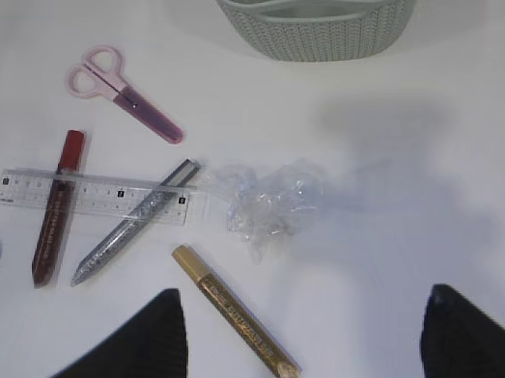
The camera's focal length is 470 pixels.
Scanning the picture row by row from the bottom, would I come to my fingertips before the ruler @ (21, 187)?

Yes.

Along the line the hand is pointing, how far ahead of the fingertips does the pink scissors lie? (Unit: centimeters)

About 32.0 centimeters.

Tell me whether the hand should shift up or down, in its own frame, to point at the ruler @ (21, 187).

Down.

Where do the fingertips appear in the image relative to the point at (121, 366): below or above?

Above.

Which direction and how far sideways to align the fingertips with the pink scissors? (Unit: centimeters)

Left by 15.9 centimeters.

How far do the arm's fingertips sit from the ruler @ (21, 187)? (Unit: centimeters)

About 34.9 centimeters.

